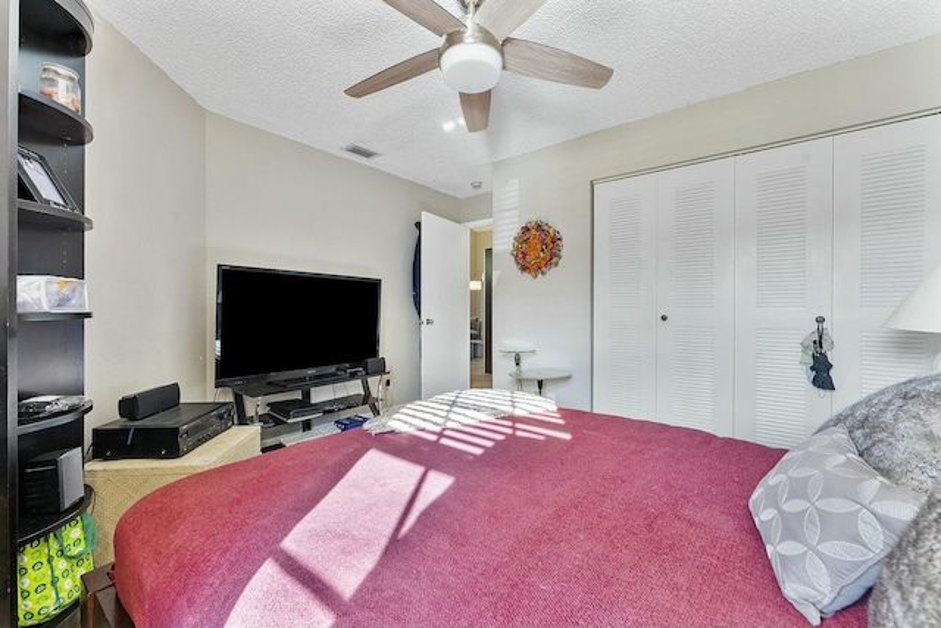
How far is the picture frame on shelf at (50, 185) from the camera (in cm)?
141.8
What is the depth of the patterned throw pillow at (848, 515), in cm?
70.2
